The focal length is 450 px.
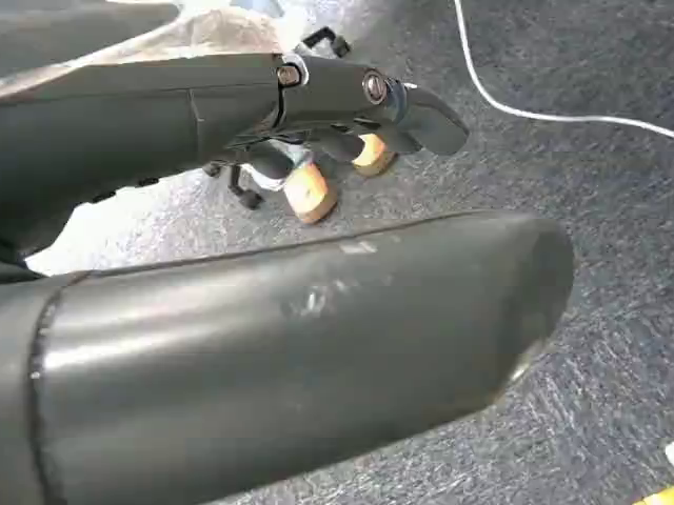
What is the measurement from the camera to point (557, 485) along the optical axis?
0.51 metres

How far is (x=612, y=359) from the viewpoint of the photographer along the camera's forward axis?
0.54 m

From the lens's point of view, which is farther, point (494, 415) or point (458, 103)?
point (458, 103)

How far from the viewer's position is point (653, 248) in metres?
0.57

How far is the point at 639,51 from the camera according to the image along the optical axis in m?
0.73

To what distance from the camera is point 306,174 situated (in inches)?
39.66

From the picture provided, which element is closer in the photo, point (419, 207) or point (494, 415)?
point (494, 415)

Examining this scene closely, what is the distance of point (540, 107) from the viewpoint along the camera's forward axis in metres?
0.79

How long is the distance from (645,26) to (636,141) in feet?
0.80

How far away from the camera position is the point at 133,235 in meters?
1.52

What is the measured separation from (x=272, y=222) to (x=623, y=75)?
0.76m

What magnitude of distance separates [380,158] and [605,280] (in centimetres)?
49.0

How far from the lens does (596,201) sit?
0.65m

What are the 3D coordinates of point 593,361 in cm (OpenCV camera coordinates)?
(31.6, 13.4, 55.1)

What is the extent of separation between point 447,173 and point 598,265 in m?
0.33

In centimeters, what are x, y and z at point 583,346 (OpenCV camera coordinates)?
(31.1, 11.9, 56.5)

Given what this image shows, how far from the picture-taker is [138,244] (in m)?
1.46

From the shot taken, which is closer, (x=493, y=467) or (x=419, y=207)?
(x=493, y=467)

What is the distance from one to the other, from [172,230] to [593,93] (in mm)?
1140

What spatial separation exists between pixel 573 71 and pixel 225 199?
35.66 inches

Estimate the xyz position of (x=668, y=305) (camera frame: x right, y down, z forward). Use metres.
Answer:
(0.397, 0.064, 0.535)
